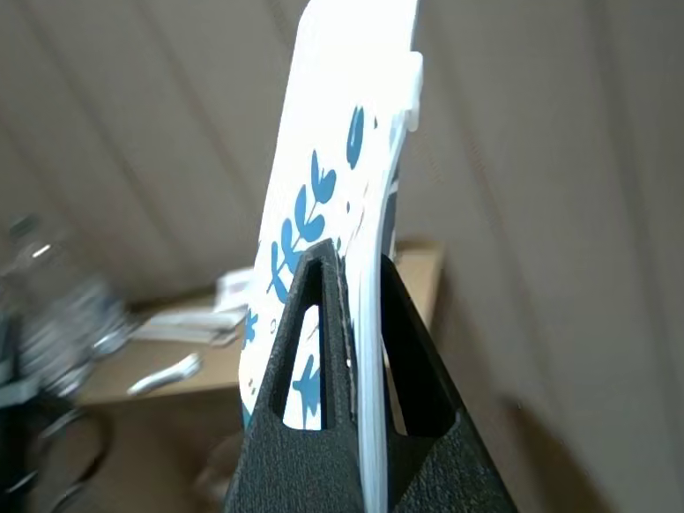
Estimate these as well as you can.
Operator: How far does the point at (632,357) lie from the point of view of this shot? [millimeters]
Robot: 619 mm.
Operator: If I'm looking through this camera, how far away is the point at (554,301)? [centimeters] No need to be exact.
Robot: 60 cm.
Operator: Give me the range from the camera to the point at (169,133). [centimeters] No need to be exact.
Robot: 60 cm.
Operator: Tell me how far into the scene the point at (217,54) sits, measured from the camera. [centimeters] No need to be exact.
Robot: 54 cm.
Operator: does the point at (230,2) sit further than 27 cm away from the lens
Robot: Yes.
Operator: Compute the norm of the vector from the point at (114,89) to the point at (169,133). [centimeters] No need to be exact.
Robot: 7 cm.
